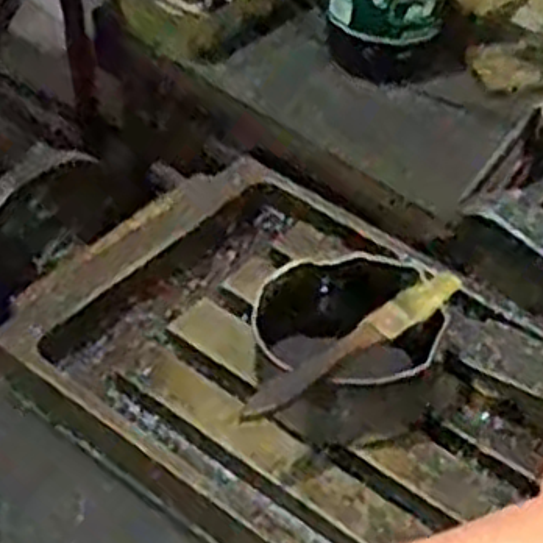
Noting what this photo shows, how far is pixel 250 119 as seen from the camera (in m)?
1.72

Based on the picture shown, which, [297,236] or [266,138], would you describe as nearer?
[297,236]

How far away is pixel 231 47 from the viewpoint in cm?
168.4

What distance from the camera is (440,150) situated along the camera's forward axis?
1.68 m

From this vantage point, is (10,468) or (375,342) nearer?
(375,342)

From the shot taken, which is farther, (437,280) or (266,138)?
(266,138)

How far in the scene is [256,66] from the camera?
5.547 feet

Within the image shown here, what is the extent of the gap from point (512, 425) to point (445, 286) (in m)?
0.09

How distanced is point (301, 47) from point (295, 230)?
0.96m

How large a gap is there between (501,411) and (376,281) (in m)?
0.11

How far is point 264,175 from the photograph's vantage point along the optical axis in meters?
0.74

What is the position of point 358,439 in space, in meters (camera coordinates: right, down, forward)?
(0.049, 0.096, 0.578)

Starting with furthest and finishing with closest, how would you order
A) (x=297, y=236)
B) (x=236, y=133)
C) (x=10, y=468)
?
(x=236, y=133), (x=10, y=468), (x=297, y=236)

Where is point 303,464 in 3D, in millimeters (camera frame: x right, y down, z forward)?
(18, 108, 568)

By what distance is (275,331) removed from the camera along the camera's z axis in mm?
625

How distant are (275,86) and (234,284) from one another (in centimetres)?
105.0

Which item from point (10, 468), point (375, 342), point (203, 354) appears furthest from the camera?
point (10, 468)

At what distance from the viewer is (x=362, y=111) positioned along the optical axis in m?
1.66

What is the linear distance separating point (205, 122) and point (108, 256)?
1.09m

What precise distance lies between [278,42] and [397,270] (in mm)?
1113

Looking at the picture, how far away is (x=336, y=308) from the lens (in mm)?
632

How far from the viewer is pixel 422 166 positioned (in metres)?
1.69

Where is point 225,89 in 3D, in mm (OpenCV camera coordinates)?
(-73, -294, 1696)
